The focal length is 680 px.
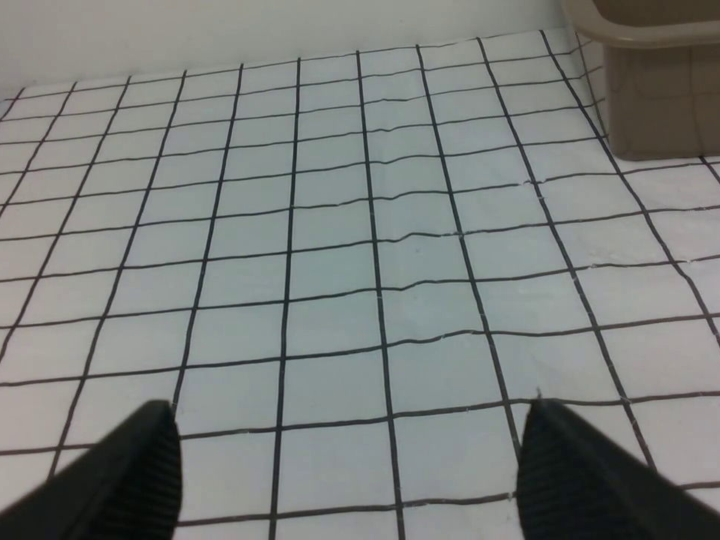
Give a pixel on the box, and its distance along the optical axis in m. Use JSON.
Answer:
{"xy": [700, 90], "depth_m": 0.356}

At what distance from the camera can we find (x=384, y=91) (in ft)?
1.625

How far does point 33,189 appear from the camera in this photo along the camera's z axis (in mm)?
440

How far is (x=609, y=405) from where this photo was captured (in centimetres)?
27.9

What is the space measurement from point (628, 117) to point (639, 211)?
54mm

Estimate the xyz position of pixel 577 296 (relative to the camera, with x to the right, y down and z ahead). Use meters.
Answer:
(0.103, 0.013, 0.325)

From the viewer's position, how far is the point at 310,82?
51.4cm

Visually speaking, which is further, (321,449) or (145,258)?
(145,258)

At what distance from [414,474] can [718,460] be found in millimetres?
113

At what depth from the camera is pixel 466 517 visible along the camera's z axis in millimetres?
248

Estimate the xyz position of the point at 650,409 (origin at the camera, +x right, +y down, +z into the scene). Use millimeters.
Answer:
(116, 56, 276)

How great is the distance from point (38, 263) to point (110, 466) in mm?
331

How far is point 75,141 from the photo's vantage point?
1.582 feet

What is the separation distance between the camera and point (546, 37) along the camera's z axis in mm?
530

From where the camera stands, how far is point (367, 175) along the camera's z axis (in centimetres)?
41.8

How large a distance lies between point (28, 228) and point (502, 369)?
0.296 metres

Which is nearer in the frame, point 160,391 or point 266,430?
point 266,430

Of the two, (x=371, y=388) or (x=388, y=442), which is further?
(x=371, y=388)
